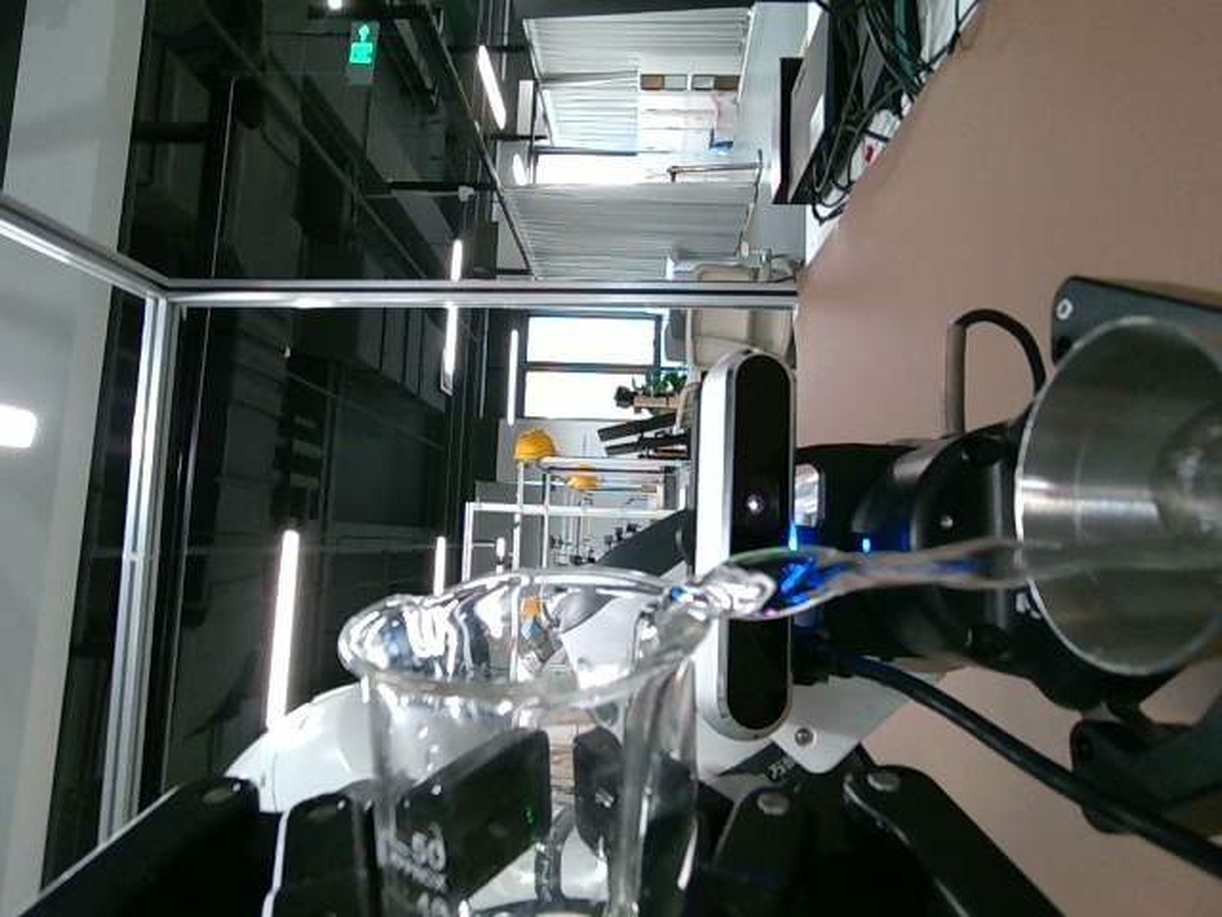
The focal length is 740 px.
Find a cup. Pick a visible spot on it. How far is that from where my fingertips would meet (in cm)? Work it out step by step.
Where the fingertips would meet: pixel (566, 730), depth ≈ 16.4 cm
Cup: pixel (531, 711), depth ≈ 9.4 cm
Ahead = object depth − fingertip depth = 9.4 − 16.4 = -7.0 cm
Right of the fingertips ≈ 0.0 cm
Down from the fingertips ≈ -2.8 cm
Total distance = √(ahead² + right² + down²) = √((-7.0)² + 0.0² + (-2.8)²) = 7.5 cm
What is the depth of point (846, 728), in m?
0.23
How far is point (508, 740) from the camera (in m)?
0.10
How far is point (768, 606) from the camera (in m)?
0.15
